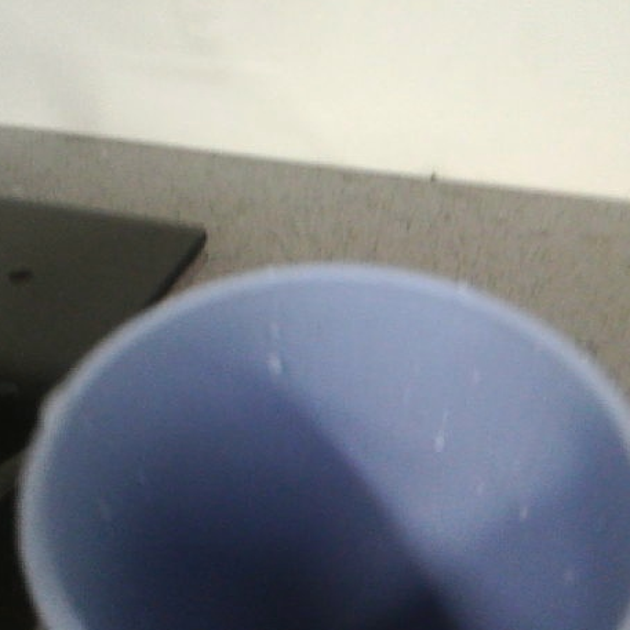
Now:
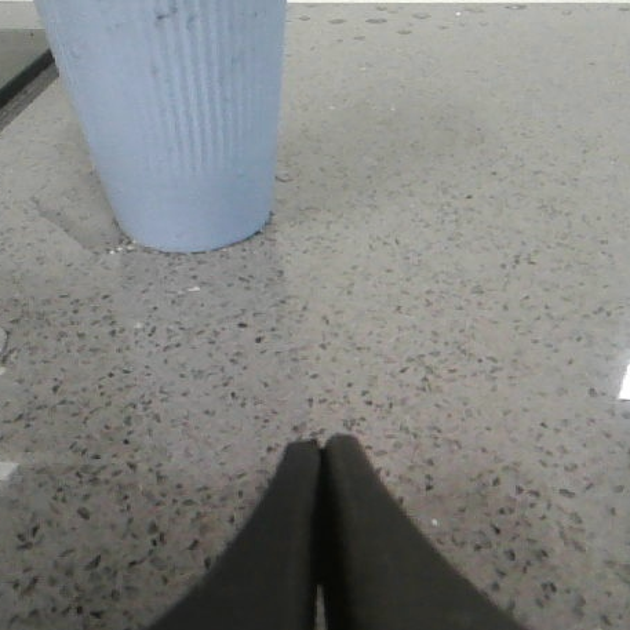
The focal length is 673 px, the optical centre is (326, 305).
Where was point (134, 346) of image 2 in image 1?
out of view
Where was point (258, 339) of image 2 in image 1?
out of view
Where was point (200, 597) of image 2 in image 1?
on the gripper
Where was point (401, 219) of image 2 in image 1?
out of view
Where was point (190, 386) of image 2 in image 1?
out of view
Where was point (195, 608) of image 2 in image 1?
on the gripper
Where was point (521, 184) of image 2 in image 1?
out of view
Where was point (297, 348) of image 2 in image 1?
out of view
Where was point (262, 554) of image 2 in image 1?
on the gripper
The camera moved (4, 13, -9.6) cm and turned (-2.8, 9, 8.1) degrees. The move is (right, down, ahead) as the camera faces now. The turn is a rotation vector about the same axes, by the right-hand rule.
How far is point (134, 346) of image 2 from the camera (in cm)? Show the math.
Same point in image 1: out of view, so can't triangulate
Estimated depth ≈ 19.4 cm
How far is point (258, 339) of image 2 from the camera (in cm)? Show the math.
Same point in image 1: out of view, so can't triangulate
Estimated depth ≈ 19.7 cm
